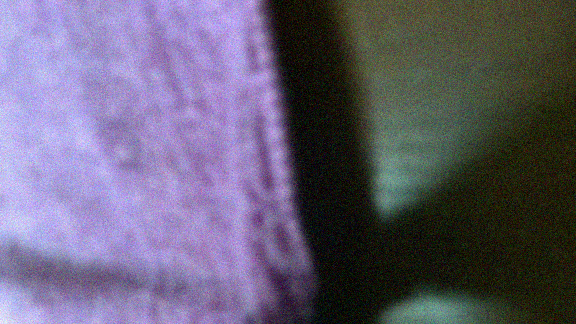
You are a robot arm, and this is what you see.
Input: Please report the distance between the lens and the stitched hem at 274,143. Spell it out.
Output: eight centimetres
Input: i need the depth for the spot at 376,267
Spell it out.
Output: eight centimetres
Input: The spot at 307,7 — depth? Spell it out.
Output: seven centimetres
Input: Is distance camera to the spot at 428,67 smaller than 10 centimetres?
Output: yes
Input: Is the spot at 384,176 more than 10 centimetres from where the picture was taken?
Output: no
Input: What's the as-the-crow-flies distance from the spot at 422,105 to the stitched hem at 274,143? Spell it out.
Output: three centimetres
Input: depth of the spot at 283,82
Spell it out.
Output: eight centimetres
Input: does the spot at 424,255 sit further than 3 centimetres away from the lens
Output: yes
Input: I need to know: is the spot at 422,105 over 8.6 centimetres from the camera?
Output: no
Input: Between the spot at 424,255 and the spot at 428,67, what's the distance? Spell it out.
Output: three centimetres
